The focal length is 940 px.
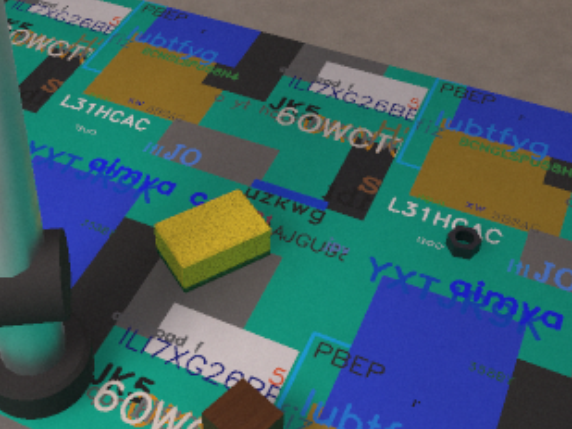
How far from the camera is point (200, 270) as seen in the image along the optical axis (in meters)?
0.80

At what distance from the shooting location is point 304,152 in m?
0.93

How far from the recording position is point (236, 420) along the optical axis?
0.68m

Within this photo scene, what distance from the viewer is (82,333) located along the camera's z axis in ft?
2.40

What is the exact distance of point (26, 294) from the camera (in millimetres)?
630

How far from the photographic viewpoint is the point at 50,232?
65.2cm

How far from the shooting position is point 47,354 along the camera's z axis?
69.6cm

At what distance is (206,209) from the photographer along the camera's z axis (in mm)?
823

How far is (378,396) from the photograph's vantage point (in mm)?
748
